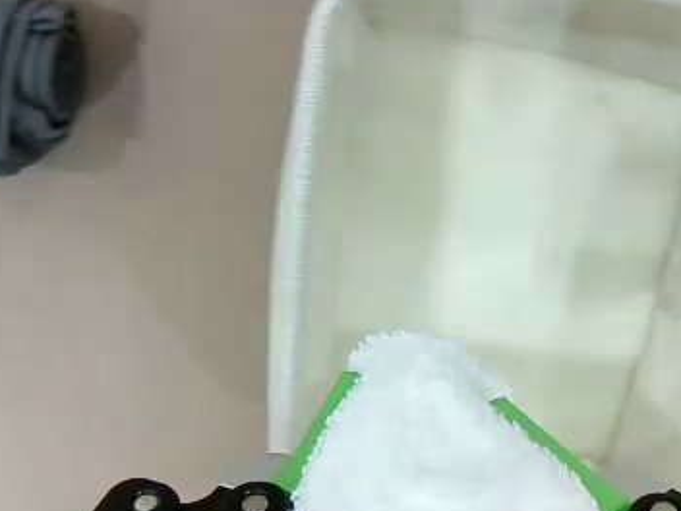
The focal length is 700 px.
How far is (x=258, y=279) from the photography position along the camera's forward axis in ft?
1.18

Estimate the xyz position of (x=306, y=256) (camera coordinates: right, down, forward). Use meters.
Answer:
(-0.011, 0.000, 0.225)

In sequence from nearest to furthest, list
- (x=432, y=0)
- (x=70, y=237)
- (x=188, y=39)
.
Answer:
(x=432, y=0) → (x=188, y=39) → (x=70, y=237)

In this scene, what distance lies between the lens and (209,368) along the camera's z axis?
379 millimetres

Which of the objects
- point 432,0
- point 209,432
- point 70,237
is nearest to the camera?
point 432,0

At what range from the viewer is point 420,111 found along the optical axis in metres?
0.33

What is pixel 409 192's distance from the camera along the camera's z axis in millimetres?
340

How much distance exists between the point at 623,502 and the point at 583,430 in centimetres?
31.2

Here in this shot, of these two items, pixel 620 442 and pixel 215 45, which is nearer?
pixel 215 45

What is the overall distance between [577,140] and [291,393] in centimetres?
19.1

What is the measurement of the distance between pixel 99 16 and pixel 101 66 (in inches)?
0.96

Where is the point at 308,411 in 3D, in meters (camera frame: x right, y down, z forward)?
(-0.013, 0.058, 0.259)

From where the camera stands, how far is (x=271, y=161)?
33.7 cm

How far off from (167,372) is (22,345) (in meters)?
0.09

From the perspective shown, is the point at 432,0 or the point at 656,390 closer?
the point at 432,0

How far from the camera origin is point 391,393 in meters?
0.12

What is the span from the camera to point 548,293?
358 millimetres

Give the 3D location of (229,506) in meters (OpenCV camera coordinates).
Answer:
(-0.018, 0.038, 0.103)

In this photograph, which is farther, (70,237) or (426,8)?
(70,237)

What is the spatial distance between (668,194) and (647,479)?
0.521 feet

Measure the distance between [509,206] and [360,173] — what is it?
76 mm

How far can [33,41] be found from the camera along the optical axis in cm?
26.5

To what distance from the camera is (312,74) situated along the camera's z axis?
0.20m
